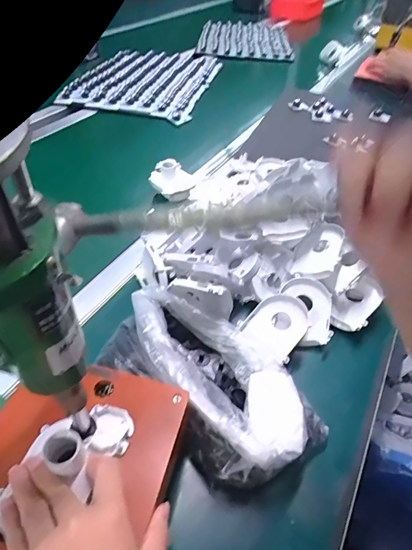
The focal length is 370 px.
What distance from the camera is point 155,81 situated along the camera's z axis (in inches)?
39.94

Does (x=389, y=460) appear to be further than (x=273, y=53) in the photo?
No

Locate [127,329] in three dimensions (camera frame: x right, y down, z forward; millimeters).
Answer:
(-90, 63, 432)

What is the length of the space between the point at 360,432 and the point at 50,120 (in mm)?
939

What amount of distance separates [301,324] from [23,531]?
0.326m

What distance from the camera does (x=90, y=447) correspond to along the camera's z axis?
29.6 centimetres

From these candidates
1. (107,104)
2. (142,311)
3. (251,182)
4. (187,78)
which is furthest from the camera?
(187,78)

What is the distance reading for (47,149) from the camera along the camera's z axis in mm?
920

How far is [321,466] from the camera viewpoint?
0.360 meters

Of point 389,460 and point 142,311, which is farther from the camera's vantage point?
point 389,460

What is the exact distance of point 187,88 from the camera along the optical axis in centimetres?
98.2

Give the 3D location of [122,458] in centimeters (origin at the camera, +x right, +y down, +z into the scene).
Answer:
(-6.6, 14.6, 29.6)

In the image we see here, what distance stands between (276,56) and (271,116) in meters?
0.371

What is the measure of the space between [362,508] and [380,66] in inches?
41.64

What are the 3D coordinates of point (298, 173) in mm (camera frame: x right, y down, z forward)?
(134, -146, 541)

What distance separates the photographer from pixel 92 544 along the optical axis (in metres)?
0.218

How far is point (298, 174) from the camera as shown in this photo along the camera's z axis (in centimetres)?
54.2

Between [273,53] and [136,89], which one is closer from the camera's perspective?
[136,89]

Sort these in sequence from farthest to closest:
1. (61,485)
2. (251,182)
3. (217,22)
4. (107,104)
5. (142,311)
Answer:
(217,22), (107,104), (251,182), (142,311), (61,485)

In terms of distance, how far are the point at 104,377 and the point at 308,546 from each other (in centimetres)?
22.7

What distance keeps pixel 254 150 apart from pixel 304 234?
0.658 m

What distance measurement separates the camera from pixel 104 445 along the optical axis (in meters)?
0.297

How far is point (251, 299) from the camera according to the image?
491 mm
